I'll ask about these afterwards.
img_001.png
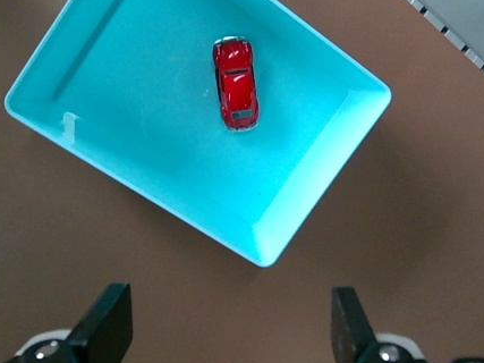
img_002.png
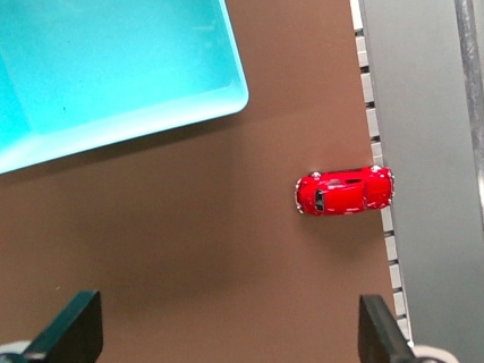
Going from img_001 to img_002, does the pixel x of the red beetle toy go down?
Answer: No.
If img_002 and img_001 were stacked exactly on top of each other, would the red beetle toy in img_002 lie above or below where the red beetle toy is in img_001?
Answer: Below.
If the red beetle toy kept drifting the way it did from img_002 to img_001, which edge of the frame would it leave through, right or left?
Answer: Left.
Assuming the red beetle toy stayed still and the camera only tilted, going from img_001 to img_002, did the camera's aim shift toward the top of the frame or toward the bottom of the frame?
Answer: Toward the top of the frame.
